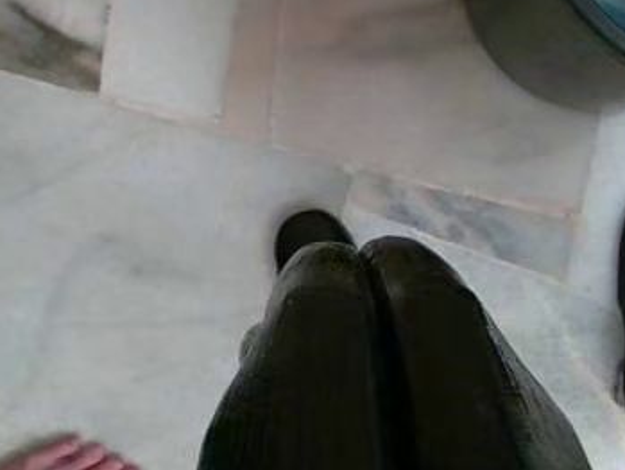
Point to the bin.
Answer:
(570, 51)

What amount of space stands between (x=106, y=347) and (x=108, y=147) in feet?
0.57

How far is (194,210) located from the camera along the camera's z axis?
630mm

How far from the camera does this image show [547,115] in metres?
0.61

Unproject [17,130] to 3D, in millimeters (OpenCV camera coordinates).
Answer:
(-259, -92, 635)

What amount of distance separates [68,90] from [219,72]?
0.13 meters

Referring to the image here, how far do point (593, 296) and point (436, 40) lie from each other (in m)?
0.25

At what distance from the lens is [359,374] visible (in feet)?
0.21

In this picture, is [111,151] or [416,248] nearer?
[416,248]

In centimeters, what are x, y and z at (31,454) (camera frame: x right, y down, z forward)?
(-24.5, 19.1, 63.7)

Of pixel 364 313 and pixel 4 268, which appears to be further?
pixel 4 268

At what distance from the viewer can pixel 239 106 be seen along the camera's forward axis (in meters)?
0.62

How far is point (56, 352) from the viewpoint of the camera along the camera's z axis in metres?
0.64

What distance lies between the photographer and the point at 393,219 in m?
0.62

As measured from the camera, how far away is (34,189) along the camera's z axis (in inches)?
25.09

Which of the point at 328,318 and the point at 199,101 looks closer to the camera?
the point at 328,318

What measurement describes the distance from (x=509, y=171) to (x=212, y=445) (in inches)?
22.86

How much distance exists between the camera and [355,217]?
0.62m
